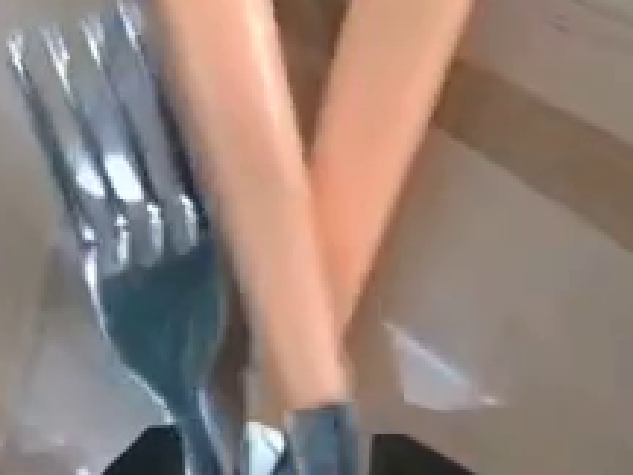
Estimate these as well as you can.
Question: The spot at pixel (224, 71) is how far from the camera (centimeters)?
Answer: Roughly 14.2 centimeters.

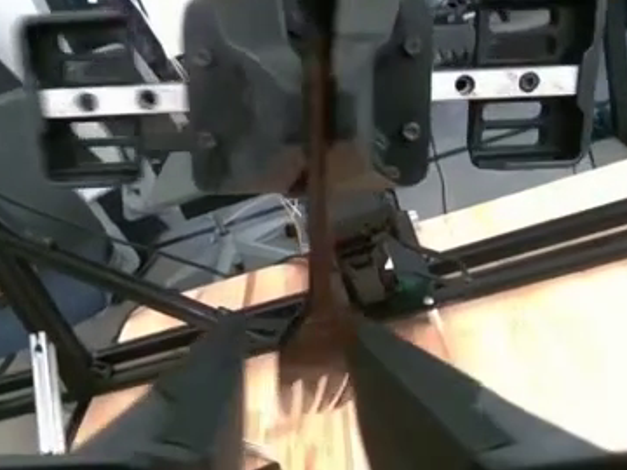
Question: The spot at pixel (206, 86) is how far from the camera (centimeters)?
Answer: Roughly 16.9 centimeters.

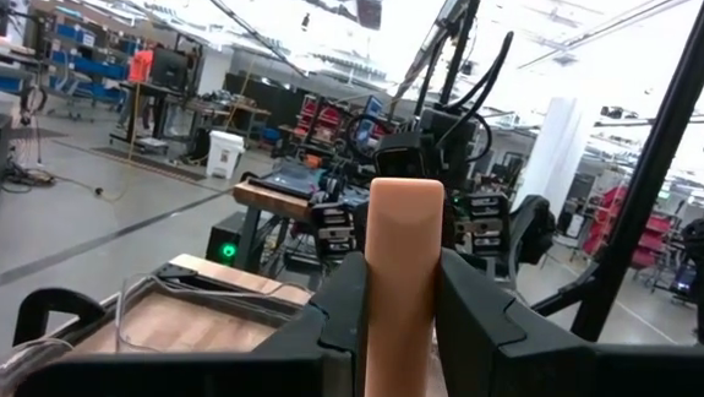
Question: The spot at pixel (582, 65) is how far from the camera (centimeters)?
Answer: Roughly 467.3 centimeters.

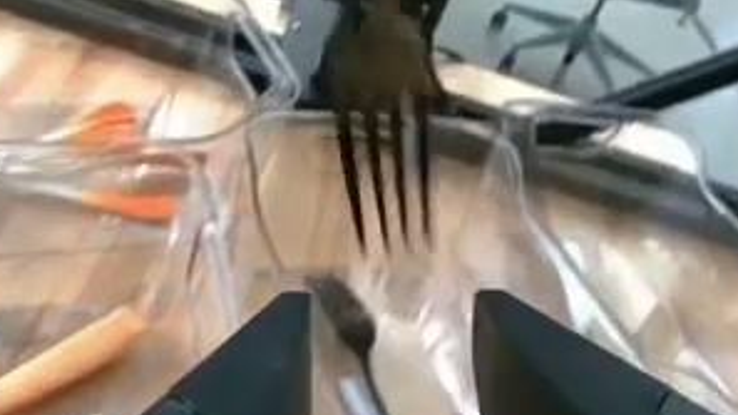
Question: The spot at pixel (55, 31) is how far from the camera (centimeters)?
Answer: Roughly 60.7 centimeters.

